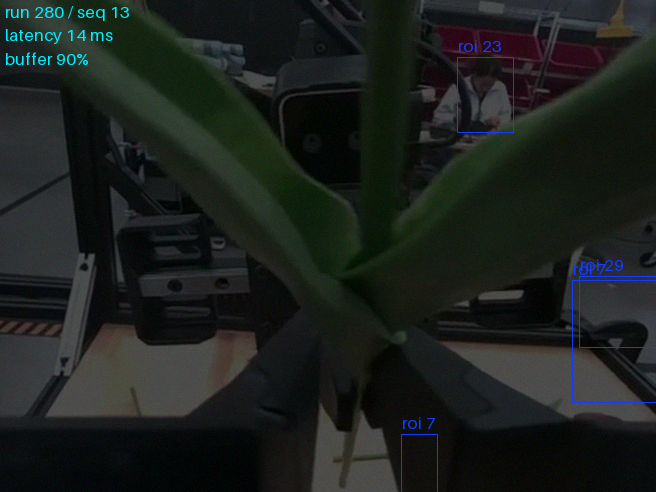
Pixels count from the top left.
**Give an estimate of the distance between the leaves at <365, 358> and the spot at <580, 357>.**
697 mm

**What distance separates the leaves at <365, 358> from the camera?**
92 mm

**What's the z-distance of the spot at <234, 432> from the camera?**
34 mm

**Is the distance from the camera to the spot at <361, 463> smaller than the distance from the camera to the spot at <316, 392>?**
no

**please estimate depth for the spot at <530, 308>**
195 mm

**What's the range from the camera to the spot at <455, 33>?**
3939 mm

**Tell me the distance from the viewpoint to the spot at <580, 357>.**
670 mm

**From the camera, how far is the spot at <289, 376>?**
69 mm

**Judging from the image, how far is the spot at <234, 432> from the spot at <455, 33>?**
4476 mm

